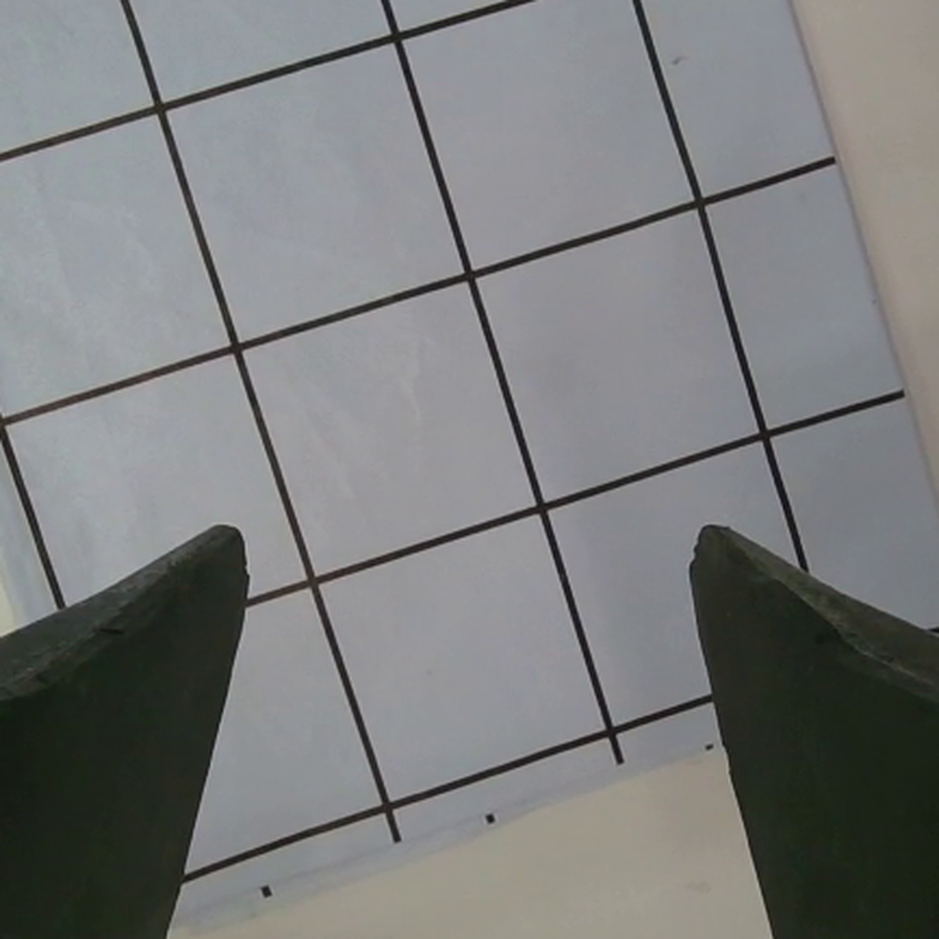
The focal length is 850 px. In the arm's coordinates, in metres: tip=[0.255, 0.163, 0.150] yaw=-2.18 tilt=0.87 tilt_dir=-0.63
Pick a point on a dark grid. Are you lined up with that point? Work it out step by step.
Dark grid: pixel (159, 109)
Spot straight below the gripper: (455, 484)
Offset right in the picture ~ -0.099 m
Offset up in the picture ~ 0.124 m
Picture right, in the arm's axes = (cos(yaw), sin(yaw)) = (cos(-2.18), sin(-2.18)) = (-0.572, -0.820)
Picture up, in the arm's axes = (-sin(yaw), cos(yaw)) = (0.820, -0.572)
Move = offset right * picture right + offset up * picture up = -0.099 * (-0.572, -0.820) + 0.124 * (0.820, -0.572) = (0.158, 0.010) m
New position = tip + move = (0.255, 0.163) + (0.158, 0.010) = (0.413, 0.173) m
Distance to move = sqrt(0.158**2 + 0.010**2) = 0.158 m
Lined up (within 0.02 m)? 0.158 >= 0.02, so no
